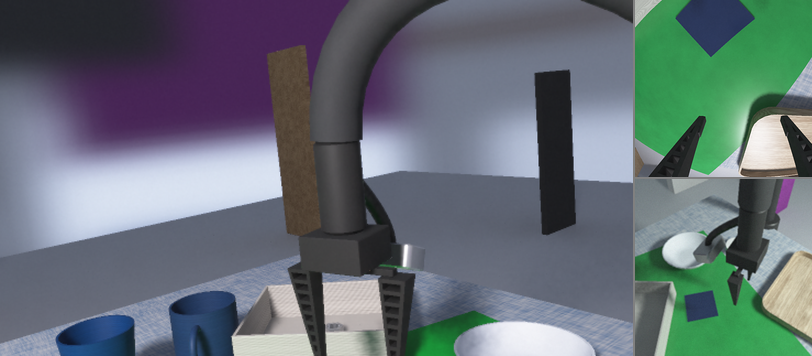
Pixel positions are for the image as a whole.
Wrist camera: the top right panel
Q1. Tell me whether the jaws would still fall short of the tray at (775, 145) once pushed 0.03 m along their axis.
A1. yes

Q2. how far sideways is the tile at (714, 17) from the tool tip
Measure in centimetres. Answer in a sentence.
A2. Centering the tool tip on the tile at (714, 17) calls for a sideways translation of 3.7 cm left.

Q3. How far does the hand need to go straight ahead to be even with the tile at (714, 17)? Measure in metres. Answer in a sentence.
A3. Along where the gripper points, the separation between its tips and the tile at (714, 17) is 0.077 m.

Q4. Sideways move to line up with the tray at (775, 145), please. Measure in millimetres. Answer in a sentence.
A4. Seen from the wrist camera, the tray at (775, 145) is offset from the fingertips by 69 mm right.

